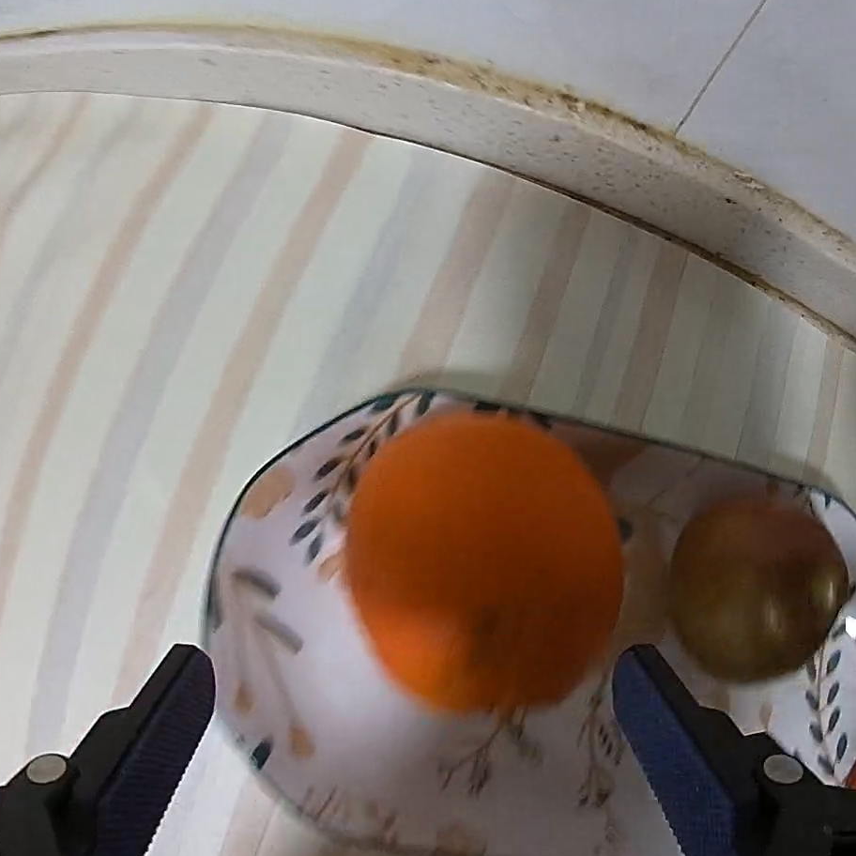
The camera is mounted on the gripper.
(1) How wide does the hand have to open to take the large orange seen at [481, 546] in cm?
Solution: 6.9 cm
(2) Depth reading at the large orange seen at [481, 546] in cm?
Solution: 12.8 cm
